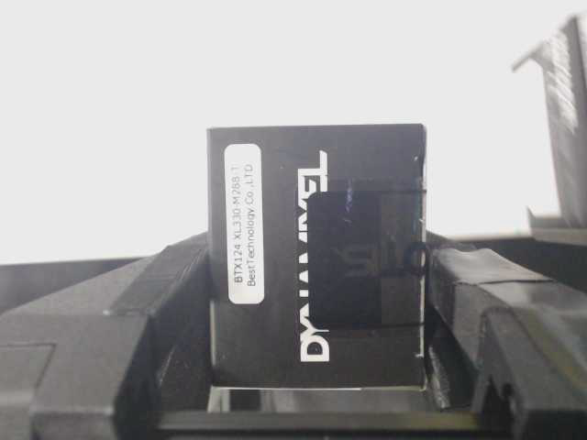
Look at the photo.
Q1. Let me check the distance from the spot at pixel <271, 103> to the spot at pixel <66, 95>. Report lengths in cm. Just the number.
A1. 7.6

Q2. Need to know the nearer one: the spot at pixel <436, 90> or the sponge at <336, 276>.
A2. No sponge visible

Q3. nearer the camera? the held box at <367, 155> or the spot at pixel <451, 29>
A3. held box at <367, 155>

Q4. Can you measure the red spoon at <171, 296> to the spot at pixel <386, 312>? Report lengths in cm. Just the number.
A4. No red spoon in view

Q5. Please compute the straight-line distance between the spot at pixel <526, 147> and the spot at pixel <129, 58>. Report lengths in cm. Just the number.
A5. 14.2

